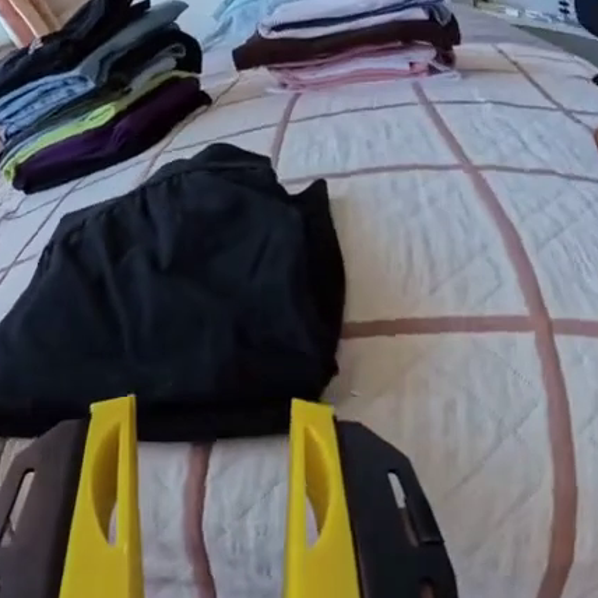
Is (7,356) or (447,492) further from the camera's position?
(7,356)

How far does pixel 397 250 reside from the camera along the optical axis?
25.5 centimetres

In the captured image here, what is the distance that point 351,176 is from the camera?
0.344m

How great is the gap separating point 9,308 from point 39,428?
8.20 inches

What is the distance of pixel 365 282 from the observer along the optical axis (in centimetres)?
23.9

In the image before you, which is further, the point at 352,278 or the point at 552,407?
the point at 352,278

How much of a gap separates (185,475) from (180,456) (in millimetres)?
11

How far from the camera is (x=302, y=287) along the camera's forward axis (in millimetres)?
209

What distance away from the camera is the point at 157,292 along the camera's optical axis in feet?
0.732

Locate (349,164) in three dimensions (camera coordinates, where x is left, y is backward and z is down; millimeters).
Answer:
(-48, -364, -123)

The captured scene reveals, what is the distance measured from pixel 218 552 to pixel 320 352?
0.367 ft

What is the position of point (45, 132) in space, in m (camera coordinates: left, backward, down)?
(0.414, -0.605, -0.336)

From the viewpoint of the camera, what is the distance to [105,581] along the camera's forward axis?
0.163ft

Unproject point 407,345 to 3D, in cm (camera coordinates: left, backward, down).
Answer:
(-5.5, -20.1, 2.1)

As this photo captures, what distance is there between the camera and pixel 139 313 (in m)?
0.219

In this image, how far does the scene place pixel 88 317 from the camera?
23.0 cm

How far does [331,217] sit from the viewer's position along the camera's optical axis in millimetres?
299

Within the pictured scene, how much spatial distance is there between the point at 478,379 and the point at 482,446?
3.4cm

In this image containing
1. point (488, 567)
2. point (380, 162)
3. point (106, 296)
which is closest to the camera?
point (488, 567)

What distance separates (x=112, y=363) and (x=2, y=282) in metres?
0.328

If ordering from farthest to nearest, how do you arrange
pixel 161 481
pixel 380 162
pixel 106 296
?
pixel 380 162
pixel 106 296
pixel 161 481

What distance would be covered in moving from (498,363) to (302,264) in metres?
0.111

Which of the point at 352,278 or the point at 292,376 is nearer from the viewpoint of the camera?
the point at 292,376
